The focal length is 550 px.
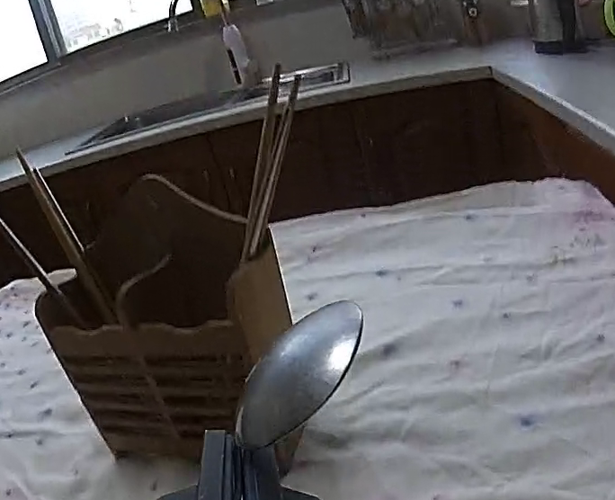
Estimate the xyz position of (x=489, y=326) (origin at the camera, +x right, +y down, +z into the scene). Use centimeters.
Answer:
(14.7, 5.9, 42.6)

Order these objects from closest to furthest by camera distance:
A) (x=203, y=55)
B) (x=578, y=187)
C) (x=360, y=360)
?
(x=360, y=360) → (x=578, y=187) → (x=203, y=55)

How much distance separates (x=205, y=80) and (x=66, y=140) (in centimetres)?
52.6

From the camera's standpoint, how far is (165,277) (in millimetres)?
341

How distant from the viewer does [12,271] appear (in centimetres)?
148.5

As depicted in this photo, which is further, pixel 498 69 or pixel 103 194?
pixel 103 194

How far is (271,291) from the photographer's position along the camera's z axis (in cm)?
32.6

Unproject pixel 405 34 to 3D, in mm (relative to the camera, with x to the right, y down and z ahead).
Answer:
(309, -648, 1567)

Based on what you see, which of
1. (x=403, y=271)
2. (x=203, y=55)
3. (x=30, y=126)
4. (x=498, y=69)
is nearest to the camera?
(x=403, y=271)

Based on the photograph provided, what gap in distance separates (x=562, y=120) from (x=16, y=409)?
0.865 metres

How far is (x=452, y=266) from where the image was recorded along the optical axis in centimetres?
52.1

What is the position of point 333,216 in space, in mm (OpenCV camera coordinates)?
(30, -40, 651)

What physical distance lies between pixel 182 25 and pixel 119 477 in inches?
67.90

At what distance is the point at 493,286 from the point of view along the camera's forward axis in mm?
478

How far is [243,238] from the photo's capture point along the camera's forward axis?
336mm

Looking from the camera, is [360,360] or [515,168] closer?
[360,360]

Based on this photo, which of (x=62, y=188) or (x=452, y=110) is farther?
(x=62, y=188)

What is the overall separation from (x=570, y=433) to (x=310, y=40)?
166.4 centimetres

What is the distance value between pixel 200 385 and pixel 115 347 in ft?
0.188

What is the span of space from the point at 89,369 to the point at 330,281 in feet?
0.898

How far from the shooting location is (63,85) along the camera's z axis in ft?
6.193

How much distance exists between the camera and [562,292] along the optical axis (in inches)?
17.41

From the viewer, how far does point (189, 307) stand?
352mm
